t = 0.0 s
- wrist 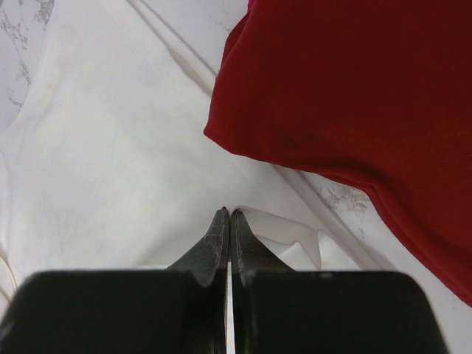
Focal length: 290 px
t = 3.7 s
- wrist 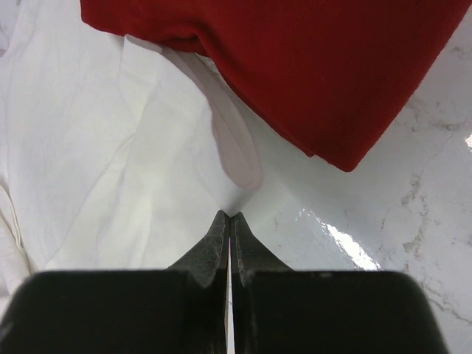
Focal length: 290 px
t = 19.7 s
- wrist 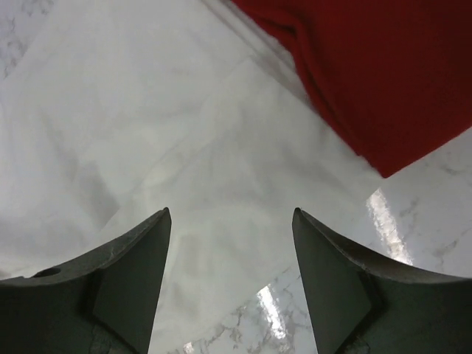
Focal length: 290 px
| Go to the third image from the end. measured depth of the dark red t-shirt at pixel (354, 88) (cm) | 13.3 |
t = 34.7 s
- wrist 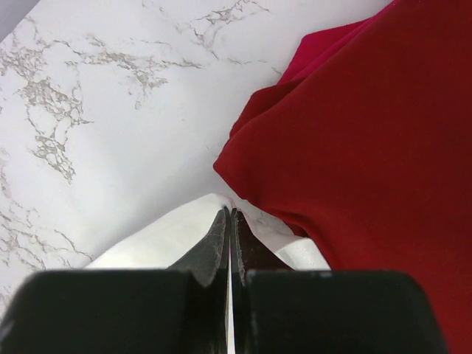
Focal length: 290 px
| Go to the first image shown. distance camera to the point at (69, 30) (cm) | 24.3 |
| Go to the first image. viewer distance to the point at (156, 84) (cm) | 21.6 |
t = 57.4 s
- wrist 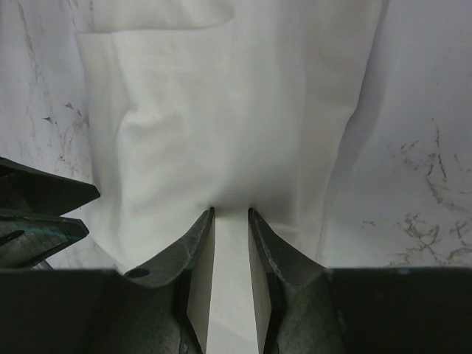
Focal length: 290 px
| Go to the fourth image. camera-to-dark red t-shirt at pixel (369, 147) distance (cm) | 14.7 |
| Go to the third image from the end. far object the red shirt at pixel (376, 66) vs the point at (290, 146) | point at (290, 146) |
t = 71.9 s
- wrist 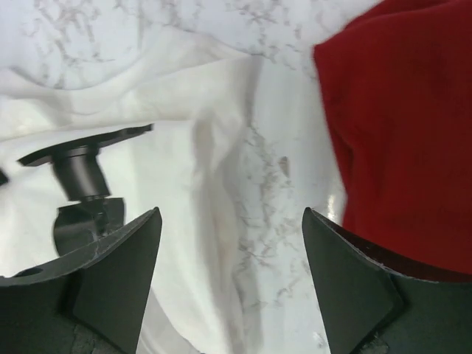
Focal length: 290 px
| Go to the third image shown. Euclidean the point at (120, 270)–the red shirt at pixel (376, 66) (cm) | 17.6 |
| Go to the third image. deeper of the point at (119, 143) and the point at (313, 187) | point at (119, 143) |
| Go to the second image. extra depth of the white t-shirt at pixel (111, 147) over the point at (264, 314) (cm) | 23.1 |
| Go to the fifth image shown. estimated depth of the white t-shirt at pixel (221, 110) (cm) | 15.6 |
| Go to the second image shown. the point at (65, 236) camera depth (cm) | 34.4 |
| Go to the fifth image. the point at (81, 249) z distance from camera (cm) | 37.9 |
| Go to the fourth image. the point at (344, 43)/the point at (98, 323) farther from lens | point at (344, 43) |
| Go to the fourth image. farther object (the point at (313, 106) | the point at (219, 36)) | point at (219, 36) |
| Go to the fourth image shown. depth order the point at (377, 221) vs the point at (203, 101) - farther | point at (203, 101) |
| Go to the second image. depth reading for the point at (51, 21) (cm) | 27.8 |
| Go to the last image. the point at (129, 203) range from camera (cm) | 20.8 |
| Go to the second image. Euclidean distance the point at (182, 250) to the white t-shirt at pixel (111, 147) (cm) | 11.6 |
